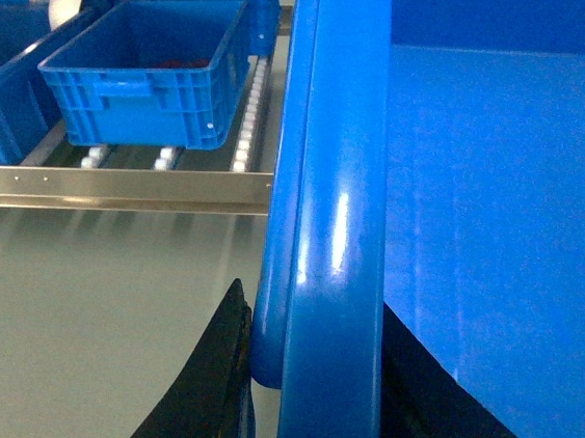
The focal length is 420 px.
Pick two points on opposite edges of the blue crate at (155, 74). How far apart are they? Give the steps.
Actual size ≈ 40.6 cm
Opposite edges: (44, 74), (245, 74)
Size in the image = 245 - 44 = 201 px
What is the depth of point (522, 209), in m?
0.255
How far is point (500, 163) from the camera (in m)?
0.267
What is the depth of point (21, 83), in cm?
74.8
